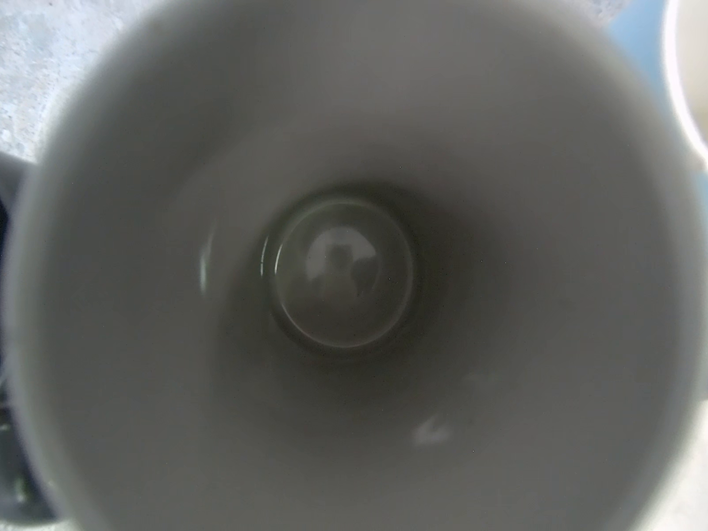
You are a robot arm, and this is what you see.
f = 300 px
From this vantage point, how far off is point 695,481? Roughly 175 mm
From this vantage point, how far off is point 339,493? Roughly 66 mm
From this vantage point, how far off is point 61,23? Roughly 185 mm
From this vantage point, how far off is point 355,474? Roughly 72 mm
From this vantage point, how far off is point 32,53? Roughly 183 mm
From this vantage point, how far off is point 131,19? Roughly 187 mm
